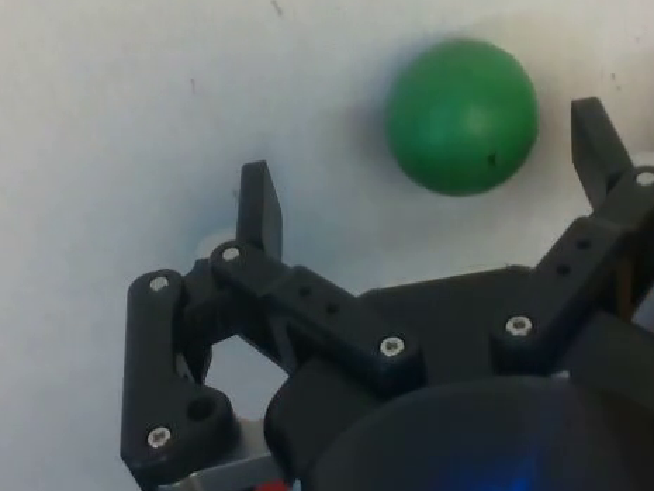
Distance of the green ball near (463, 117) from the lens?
22.9 cm
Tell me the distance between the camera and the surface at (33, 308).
32.5 cm
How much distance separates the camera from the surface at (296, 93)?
26.7 cm
